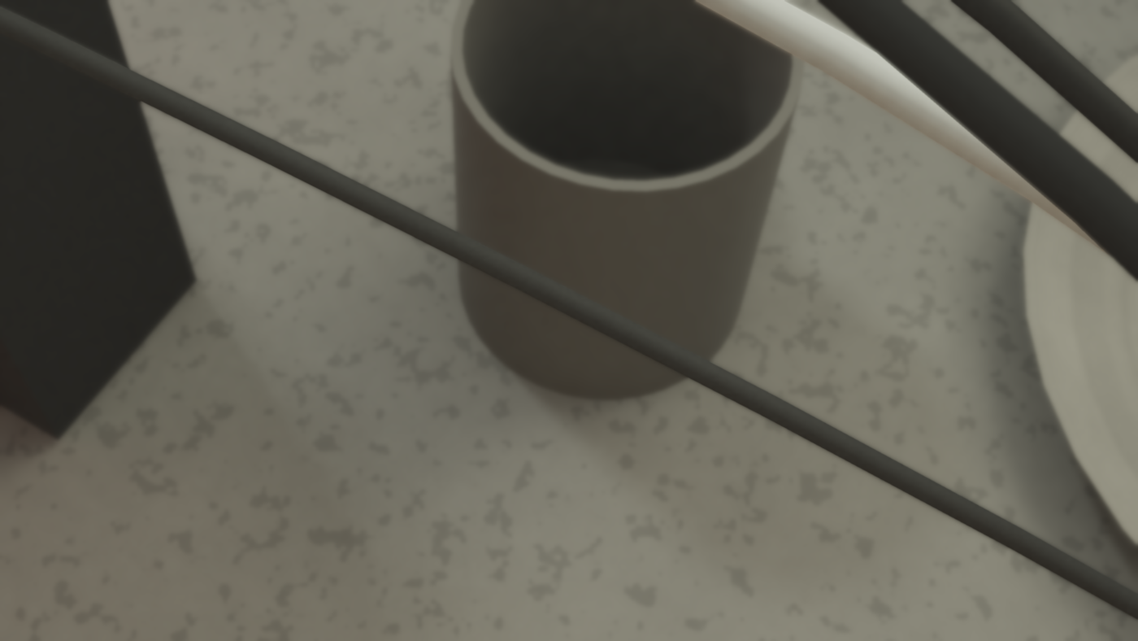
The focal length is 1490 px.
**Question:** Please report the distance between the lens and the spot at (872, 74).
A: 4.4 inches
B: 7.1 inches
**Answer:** B: 7.1 inches

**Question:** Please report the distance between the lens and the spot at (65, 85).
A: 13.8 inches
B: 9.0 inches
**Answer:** A: 13.8 inches

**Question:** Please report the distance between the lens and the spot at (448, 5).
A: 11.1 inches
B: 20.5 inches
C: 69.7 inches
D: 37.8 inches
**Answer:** B: 20.5 inches

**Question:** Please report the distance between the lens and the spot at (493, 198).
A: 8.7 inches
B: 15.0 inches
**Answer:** B: 15.0 inches

